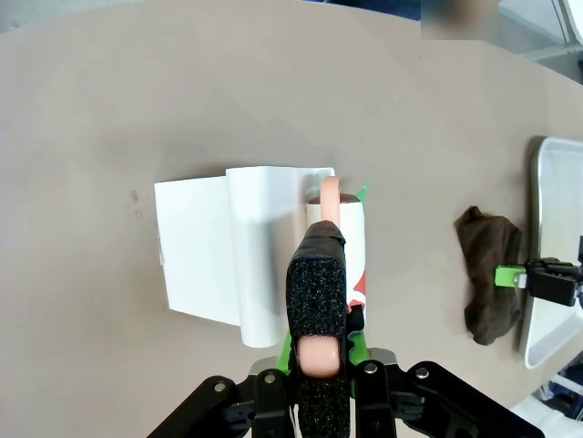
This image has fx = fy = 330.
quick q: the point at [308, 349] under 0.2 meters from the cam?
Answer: yes
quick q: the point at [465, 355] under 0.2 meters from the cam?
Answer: no
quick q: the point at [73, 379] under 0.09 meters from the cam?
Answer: no
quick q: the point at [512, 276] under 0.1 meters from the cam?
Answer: no
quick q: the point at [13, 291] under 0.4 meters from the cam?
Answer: yes
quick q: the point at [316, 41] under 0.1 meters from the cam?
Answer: no
